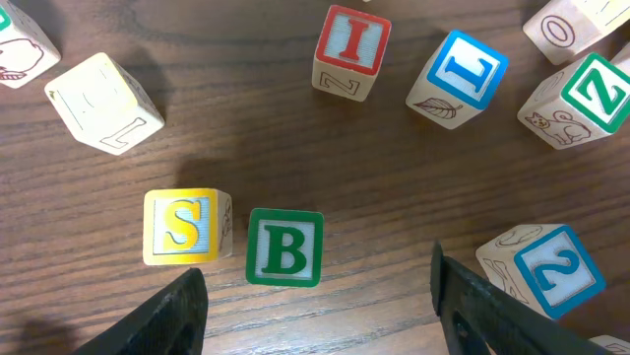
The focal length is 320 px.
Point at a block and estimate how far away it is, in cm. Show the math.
Pixel: (454, 89)
Edge pixels: (426, 64), (490, 100)
Size in the image = sqrt((490 - 426)**2 + (100 - 64)**2) = 73 px
Actual size ~ 3.2 cm
Depth = focal length * actual size / size in the image = 320 * 3.2 / 73 = 14.0 cm
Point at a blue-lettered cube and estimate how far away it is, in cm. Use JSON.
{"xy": [536, 262], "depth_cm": 13.1}
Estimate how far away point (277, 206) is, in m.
0.161
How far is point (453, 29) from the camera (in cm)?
18.0
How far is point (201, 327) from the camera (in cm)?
9.2
